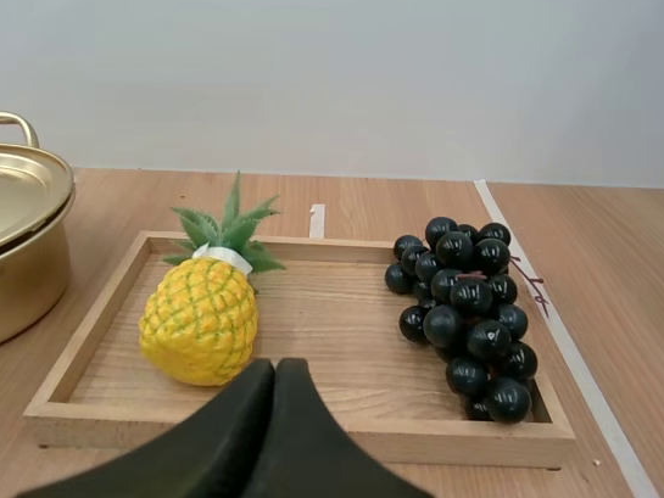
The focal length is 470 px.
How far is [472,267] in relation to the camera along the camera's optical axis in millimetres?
271

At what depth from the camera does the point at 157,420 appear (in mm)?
221

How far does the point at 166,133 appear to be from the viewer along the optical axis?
467 millimetres

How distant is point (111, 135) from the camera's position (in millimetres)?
469

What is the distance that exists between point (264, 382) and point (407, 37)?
0.391 m

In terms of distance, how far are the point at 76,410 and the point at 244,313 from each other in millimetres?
91

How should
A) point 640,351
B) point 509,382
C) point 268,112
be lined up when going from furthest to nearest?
point 268,112
point 640,351
point 509,382

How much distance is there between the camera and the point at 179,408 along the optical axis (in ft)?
0.800

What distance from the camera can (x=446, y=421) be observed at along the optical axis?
0.227 metres

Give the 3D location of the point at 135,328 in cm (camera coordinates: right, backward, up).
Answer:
(-12.0, -28.8, -4.9)

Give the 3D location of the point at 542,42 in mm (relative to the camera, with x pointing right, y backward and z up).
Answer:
(187, -416, 184)

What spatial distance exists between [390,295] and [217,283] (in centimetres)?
12.9

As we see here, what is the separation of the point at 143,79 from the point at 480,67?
1.022ft

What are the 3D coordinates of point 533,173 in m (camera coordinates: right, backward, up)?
(0.209, -0.490, 0.079)

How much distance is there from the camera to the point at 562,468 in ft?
0.768

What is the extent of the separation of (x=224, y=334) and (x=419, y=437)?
4.18 inches

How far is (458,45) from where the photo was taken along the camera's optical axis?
418mm

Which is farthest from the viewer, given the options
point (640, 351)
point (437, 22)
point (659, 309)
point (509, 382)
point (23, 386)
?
point (437, 22)

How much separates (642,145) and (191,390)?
1.576 feet

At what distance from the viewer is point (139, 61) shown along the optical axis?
427mm

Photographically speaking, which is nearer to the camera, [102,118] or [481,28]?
[481,28]

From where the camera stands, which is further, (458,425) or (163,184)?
(163,184)

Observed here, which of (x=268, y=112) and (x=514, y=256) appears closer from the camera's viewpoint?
(x=514, y=256)
